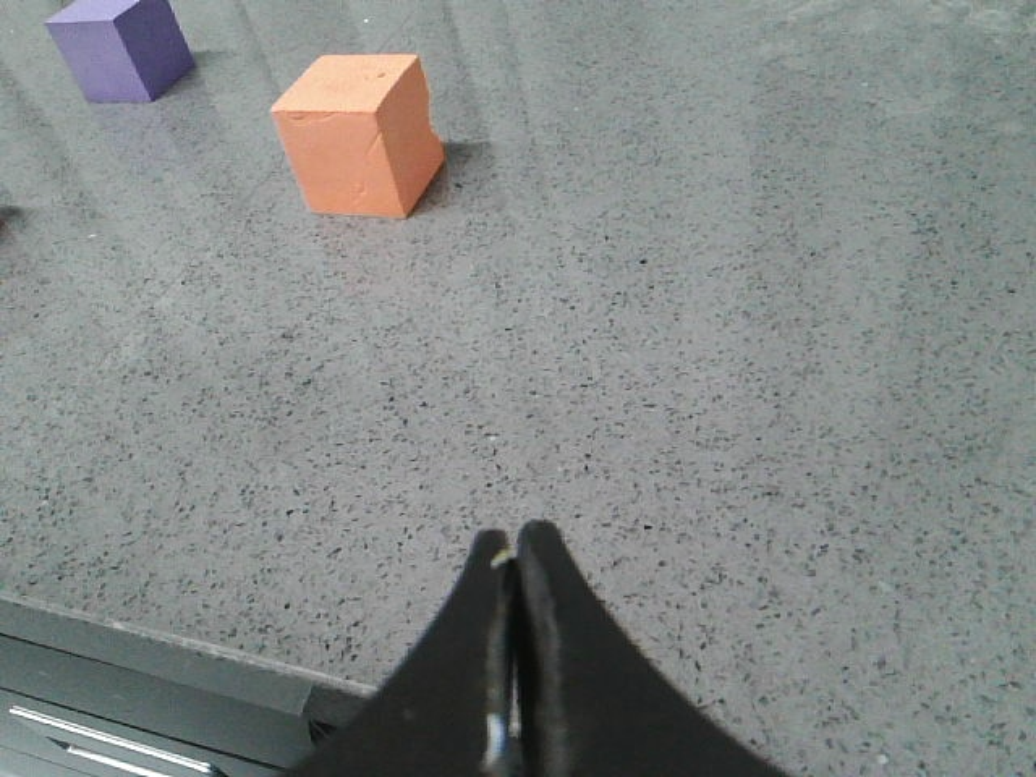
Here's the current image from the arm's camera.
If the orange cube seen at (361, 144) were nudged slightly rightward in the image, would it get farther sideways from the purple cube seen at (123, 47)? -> yes
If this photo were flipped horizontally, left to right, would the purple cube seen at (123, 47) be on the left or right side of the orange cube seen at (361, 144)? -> right
